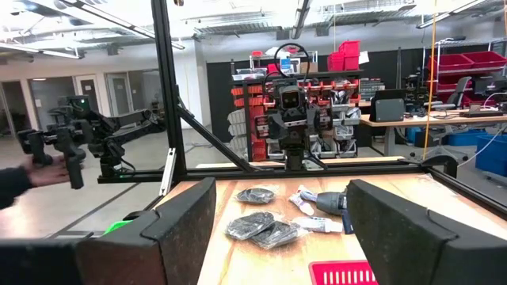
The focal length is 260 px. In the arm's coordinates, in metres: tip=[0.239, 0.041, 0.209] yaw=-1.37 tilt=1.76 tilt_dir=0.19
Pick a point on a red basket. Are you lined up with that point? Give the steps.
Red basket: at (352, 271)
Spot straight below the gripper: below the picture
Error right in the picture ≈ 0.089 m
Error up in the picture ≈ 0.157 m
Picture right, in the arm's axes = (cos(yaw), sin(yaw)) = (cos(-1.37), sin(-1.37)) = (0.199, -0.980)
Picture up, in the arm's axes = (-sin(yaw), cos(yaw)) = (0.980, 0.199)
Move = error right * picture right + error up * picture up = 0.089 * (0.199, -0.980) + 0.157 * (0.980, 0.199) = (0.172, -0.056) m
Goal = tip + move = (0.239, 0.041) + (0.172, -0.056) = (0.411, -0.015) m
Length of the move = sqrt(0.172^2 + (-0.056)^2) = 0.181 m
Lined up (within 0.02 m)? 0.181 >= 0.02, so no
